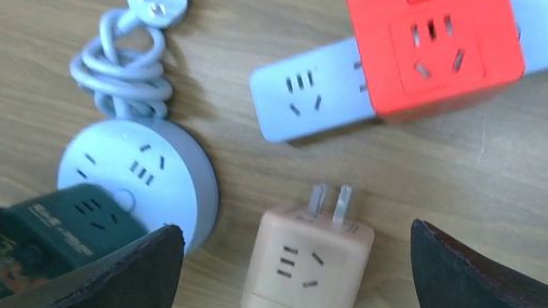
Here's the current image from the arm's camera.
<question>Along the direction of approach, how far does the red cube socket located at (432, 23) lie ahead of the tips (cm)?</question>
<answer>The red cube socket located at (432, 23): 7.1 cm.</answer>
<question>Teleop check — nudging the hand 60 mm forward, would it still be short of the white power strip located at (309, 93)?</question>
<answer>yes</answer>
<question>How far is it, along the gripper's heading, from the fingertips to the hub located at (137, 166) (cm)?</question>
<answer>Estimated 9.2 cm.</answer>
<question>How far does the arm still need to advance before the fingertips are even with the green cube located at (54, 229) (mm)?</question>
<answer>Roughly 41 mm.</answer>
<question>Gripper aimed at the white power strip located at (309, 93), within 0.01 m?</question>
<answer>no</answer>
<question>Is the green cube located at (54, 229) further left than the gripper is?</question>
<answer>yes</answer>
